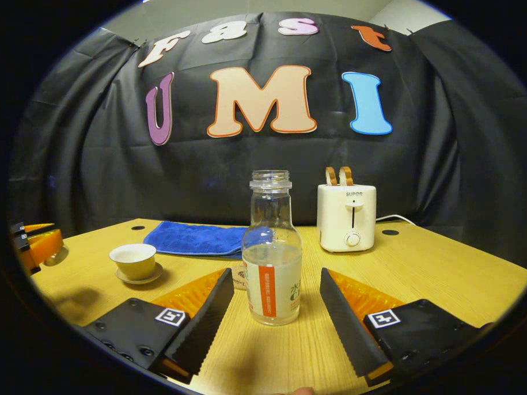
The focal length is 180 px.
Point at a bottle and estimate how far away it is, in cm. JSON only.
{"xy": [270, 240], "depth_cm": 15.7}
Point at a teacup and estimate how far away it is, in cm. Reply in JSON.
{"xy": [132, 253], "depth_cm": 22.0}
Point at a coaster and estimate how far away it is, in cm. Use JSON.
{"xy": [152, 277], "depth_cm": 21.6}
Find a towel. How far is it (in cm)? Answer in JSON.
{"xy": [178, 238], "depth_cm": 40.3}
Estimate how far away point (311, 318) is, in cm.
18.0
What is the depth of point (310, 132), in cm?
58.2
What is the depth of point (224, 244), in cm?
40.1
